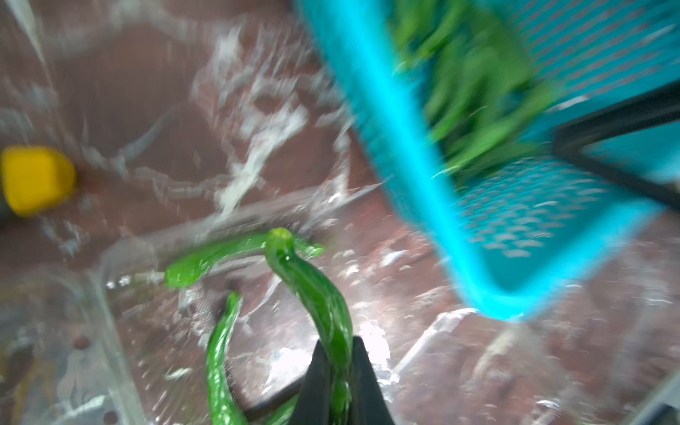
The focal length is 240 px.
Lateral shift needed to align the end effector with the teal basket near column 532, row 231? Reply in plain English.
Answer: The side offset from the fingertips to the teal basket near column 532, row 231 works out to 4.7 in right.
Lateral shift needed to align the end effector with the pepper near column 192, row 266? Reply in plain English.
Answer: The side offset from the fingertips to the pepper near column 192, row 266 works out to 4.0 in left.
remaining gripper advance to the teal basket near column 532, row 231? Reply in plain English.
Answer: The fingertips would draw level with the teal basket near column 532, row 231 after a forward move of 2.6 in.
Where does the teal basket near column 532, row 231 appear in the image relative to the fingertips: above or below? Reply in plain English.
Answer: In the image, the teal basket near column 532, row 231 is above the fingertips.
